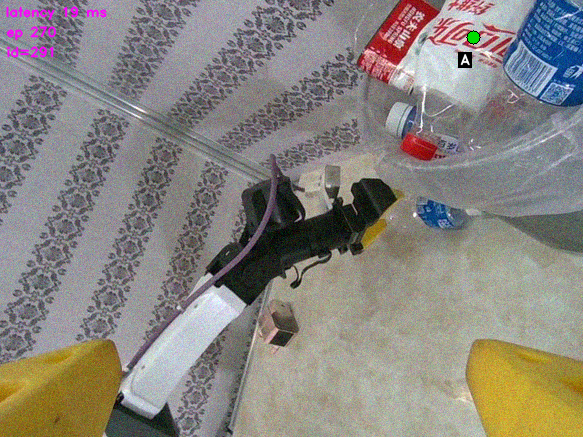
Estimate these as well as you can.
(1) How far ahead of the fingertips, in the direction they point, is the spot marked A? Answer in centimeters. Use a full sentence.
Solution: Along the gripper's pointing direction, the spot marked A lies ahead of the fingertips by 22.6 cm.
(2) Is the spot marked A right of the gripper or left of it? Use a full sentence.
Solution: The lateral correction needed for the spot marked A is to the right.
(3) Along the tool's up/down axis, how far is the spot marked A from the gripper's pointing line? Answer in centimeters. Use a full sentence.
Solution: The gripper's vertical error to the spot marked A, expressed in its own frame, is 8.2 cm up.
